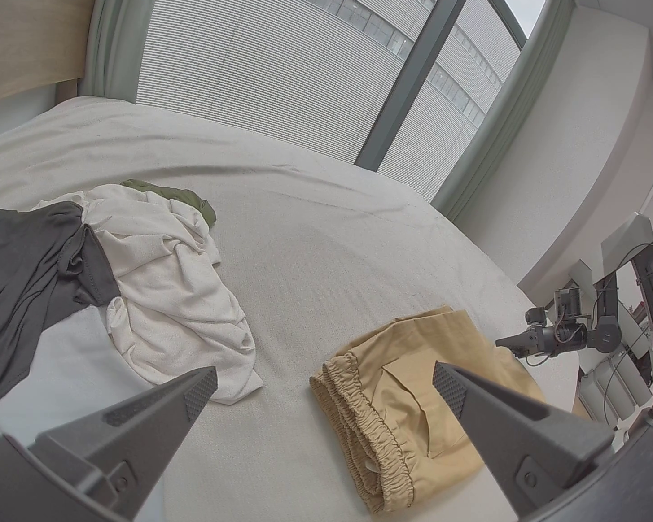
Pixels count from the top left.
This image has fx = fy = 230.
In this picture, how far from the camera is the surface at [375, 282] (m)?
about 0.423 metres
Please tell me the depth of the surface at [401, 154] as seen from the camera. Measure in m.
about 1.391 metres
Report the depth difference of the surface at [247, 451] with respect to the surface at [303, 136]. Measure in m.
about -1.007 metres
